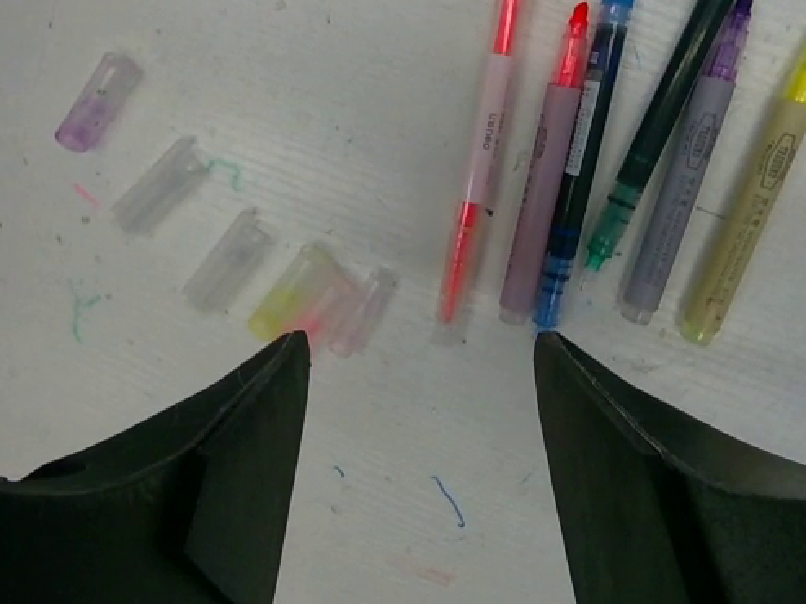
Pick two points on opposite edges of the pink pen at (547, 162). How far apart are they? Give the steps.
True size ≈ 10.7 cm
Endpoints: (512, 321), (584, 1)
Apparent size = √((584 − 512)² + (321 − 1)²) = 328 px
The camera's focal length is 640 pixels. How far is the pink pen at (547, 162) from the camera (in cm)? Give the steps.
Depth = focal length × true size / apparent size = 640 × 10.7 / 328 = 20.9 cm
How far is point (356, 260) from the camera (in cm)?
23.2
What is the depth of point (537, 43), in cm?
20.4
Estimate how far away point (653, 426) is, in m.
0.087
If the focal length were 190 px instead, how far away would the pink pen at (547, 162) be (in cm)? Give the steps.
Depth = focal length × true size / apparent size = 190 × 10.7 / 328 = 6.2 cm
